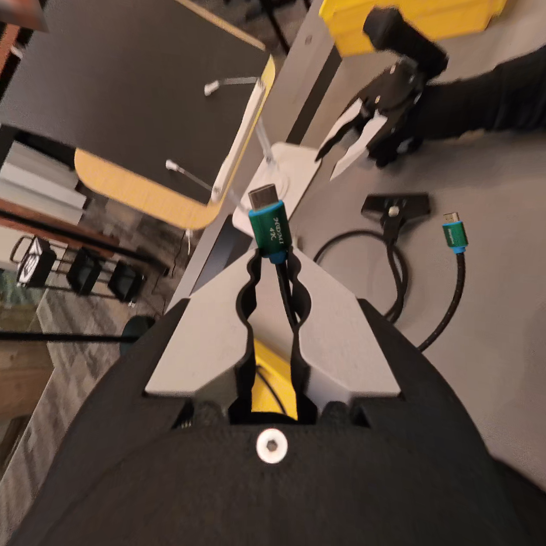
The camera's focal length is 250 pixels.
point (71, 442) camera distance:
53mm.
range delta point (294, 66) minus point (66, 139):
256mm.
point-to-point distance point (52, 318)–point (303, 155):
3820mm.
